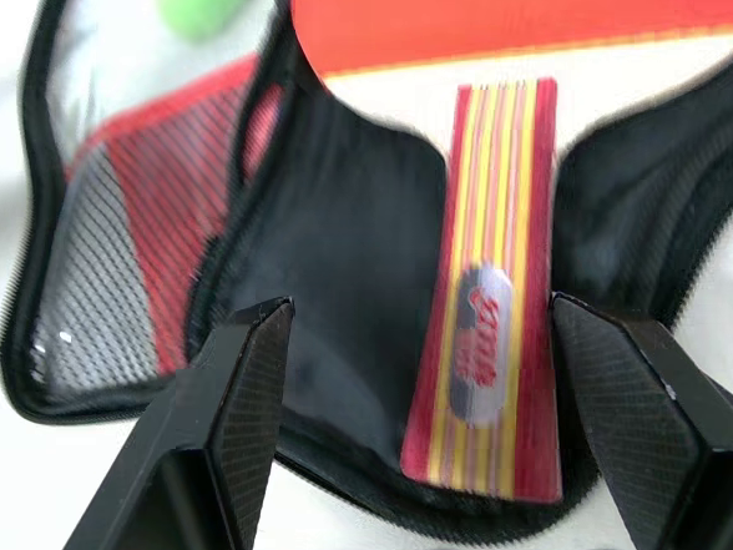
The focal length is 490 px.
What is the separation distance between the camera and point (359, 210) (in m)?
0.142

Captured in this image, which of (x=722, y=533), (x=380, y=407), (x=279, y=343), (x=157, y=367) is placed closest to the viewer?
(x=722, y=533)

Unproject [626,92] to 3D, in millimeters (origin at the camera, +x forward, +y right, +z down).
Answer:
(115, 62, -43)

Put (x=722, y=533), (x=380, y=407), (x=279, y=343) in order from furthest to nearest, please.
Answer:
1. (x=380, y=407)
2. (x=279, y=343)
3. (x=722, y=533)

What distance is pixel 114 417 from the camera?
0.169m

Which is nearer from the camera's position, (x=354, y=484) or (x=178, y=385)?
(x=178, y=385)

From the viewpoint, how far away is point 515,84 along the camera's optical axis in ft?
0.403

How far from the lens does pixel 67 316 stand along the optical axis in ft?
0.643

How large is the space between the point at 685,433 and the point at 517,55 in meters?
0.100

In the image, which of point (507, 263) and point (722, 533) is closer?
point (722, 533)

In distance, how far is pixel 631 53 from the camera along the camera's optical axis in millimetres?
116

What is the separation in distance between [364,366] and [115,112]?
172 mm

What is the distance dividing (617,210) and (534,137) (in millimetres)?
25

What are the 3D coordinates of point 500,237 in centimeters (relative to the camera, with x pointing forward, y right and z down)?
(11.1, 3.0, -0.8)

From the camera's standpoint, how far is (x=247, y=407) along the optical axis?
0.240 ft

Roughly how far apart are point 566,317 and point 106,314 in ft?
0.544

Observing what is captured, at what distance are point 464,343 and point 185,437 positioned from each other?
0.064m

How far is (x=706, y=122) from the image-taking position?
0.360ft

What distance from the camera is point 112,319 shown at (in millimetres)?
185

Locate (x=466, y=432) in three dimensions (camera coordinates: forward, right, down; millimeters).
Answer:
(103, 21, 33)

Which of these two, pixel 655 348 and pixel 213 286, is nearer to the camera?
pixel 655 348

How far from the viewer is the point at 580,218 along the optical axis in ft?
0.370
